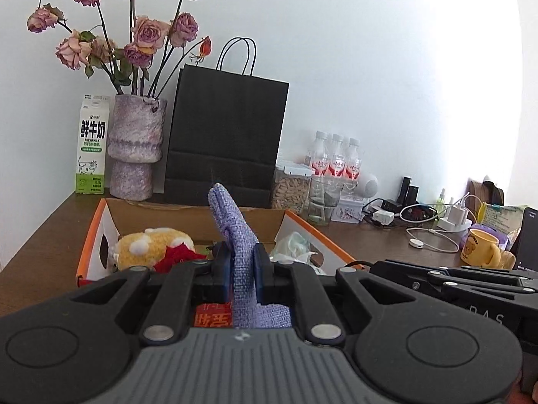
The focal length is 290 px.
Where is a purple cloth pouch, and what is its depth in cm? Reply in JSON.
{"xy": [248, 314], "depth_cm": 11.5}
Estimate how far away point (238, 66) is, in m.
0.712
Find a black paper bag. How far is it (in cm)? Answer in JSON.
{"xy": [227, 121], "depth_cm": 64.6}
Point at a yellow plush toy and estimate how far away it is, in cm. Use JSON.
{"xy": [146, 248], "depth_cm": 31.2}
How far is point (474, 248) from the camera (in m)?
0.524
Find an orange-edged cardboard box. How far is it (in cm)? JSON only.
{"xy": [116, 218], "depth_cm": 43.0}
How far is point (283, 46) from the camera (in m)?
0.734
